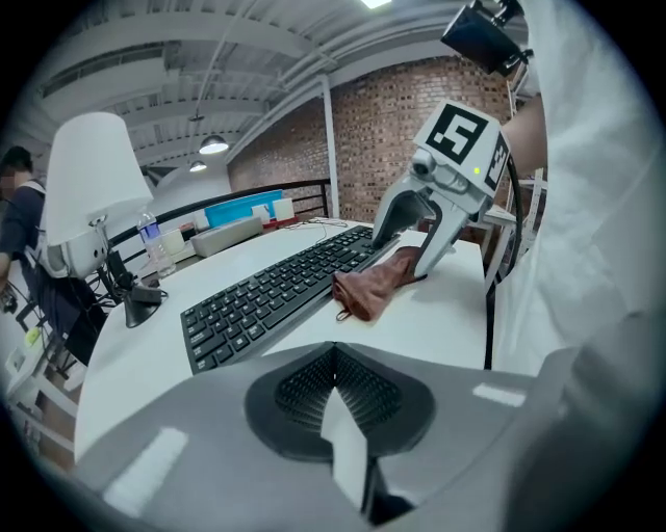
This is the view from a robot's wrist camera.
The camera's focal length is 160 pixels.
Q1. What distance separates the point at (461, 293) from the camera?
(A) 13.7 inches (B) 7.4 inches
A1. (B)

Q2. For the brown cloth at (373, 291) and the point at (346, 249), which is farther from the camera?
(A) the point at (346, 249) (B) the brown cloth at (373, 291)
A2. (A)

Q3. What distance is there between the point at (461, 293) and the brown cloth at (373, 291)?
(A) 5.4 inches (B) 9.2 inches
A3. (A)

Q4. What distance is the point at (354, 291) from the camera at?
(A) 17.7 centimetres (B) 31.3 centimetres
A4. (A)

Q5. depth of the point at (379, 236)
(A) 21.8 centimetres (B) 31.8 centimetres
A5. (A)

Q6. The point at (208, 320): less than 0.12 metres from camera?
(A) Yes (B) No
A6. (B)

